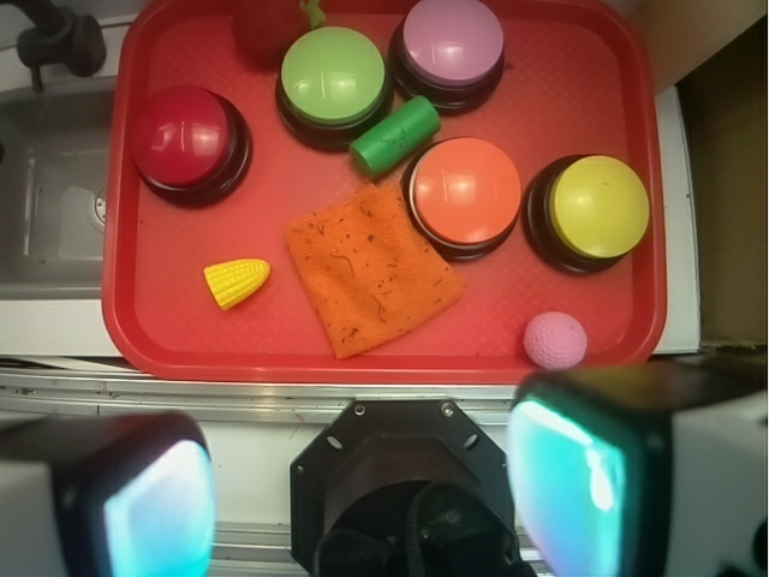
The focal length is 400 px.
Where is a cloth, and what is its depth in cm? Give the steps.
Pixel: (369, 267)
Edge pixels: (340, 203), (406, 333)
Size in pixels = √((406 − 340)² + (333 − 203)²) = 146 px
True size ≈ 9.9 cm
Distance from the camera = focal length × true size / size in pixels = 400 × 9.9 / 146 = 27.1 cm
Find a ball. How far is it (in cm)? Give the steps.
Pixel: (555, 340)
Edge pixels: (523, 340), (586, 340)
Size in pixels = 586 − 523 = 63 px
True size ≈ 4.1 cm
Distance from the camera = focal length × true size / size in pixels = 400 × 4.1 / 63 = 26.0 cm
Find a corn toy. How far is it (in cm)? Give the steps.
Pixel: (238, 281)
Edge pixels: (210, 291), (267, 263)
Size in pixels = √((267 − 210)² + (291 − 263)²) = 64 px
True size ≈ 4.3 cm
Distance from the camera = focal length × true size / size in pixels = 400 × 4.3 / 64 = 26.9 cm
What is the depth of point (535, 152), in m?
0.296
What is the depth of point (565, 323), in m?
0.266
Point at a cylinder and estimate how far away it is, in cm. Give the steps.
Pixel: (397, 135)
Edge pixels: (357, 166), (436, 108)
Size in pixels = √((436 − 357)² + (166 − 108)²) = 98 px
True size ≈ 6.6 cm
Distance from the camera = focal length × true size / size in pixels = 400 × 6.6 / 98 = 26.9 cm
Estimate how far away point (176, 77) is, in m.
0.295
